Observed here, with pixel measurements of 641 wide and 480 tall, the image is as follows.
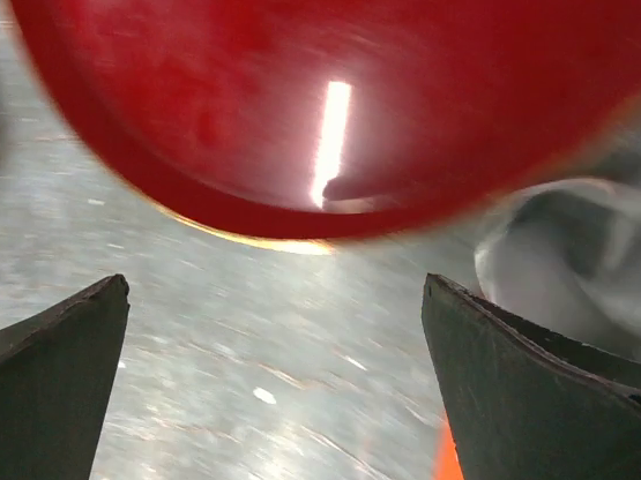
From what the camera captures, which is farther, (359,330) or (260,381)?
(260,381)

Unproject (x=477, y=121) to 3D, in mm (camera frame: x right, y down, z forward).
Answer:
(54, -41, 177)

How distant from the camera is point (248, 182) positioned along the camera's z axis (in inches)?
8.54

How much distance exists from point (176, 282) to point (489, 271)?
15.0cm

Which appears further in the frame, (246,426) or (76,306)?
(246,426)

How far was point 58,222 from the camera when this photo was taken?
0.905ft

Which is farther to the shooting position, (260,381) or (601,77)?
(260,381)

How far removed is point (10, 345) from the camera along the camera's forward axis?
0.087m

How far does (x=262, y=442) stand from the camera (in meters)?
0.256

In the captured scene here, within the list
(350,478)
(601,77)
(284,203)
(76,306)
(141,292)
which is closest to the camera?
(76,306)

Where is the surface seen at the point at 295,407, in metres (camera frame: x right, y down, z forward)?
(-0.013, 0.081, 0.243)

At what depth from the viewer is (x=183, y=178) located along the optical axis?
0.224 m

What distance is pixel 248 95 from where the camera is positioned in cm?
20.7

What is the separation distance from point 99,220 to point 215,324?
0.087 meters

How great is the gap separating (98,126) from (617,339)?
0.750ft

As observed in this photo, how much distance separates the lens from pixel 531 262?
186mm

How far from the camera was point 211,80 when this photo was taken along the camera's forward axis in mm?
212

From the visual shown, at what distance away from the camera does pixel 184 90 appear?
218 mm

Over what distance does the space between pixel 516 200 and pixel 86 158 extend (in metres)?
0.210

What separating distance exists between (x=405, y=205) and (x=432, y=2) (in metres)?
0.071

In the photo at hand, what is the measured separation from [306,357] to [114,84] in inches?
6.28

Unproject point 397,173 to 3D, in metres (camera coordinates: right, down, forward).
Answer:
(0.029, -0.025, 0.192)

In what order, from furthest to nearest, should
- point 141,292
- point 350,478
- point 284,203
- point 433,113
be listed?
point 141,292 > point 350,478 > point 284,203 > point 433,113
